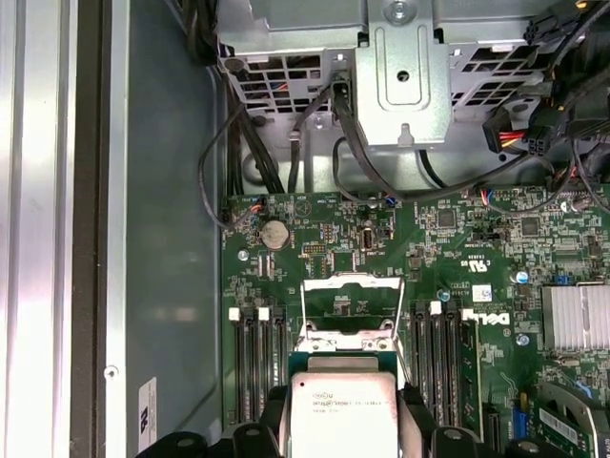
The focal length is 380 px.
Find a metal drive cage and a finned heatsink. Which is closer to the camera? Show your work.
Metal drive cage: pixel (400, 76), depth ~ 19.4 cm
Finned heatsink: pixel (576, 330), depth ~ 24.9 cm
Compare the depths: 19.4 < 24.9
Closer: metal drive cage
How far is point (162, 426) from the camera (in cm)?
17.6
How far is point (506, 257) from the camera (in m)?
0.26
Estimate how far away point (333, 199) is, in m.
0.27
